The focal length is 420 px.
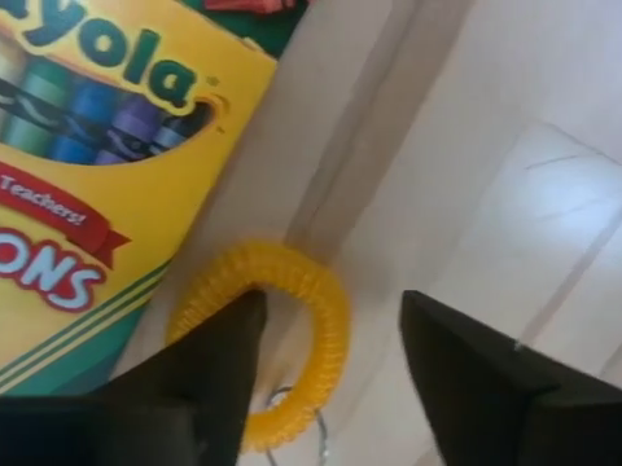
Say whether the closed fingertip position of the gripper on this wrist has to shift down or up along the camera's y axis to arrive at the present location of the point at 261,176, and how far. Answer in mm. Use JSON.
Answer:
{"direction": "up", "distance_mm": 31}

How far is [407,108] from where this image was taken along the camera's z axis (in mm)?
80

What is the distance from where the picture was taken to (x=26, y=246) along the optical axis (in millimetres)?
72

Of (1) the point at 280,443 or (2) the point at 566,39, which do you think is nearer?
(2) the point at 566,39

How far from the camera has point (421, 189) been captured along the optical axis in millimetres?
88

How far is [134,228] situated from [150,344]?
0.031 meters

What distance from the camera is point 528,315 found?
0.107 m

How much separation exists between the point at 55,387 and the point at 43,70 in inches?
2.50

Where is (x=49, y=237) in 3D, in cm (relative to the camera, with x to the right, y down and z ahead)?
(-4.6, 0.1, 7.2)

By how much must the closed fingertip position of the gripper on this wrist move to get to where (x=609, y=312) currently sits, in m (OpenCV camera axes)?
(0.072, 0.001, 0.001)

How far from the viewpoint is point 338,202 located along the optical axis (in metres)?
0.086

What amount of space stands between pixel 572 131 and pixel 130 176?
0.087 meters

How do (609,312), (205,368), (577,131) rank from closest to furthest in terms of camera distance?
(205,368) < (577,131) < (609,312)

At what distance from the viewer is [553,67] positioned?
8.1 cm

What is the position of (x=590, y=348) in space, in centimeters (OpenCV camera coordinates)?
(7.6, 3.2, 11.6)

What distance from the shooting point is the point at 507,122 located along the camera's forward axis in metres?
0.084

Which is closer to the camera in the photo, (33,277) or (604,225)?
(33,277)

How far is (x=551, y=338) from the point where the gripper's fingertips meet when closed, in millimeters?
58

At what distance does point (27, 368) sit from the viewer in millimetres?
82

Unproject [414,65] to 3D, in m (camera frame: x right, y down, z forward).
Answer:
(0.019, -0.031, 0.077)

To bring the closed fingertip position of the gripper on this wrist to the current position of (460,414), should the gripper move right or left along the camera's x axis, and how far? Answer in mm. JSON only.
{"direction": "right", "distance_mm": 21}

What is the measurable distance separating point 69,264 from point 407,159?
0.220 feet

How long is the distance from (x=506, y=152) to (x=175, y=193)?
0.066m

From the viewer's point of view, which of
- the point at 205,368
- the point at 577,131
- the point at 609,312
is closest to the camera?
the point at 205,368

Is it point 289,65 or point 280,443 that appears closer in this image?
point 289,65

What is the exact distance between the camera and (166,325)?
0.293ft
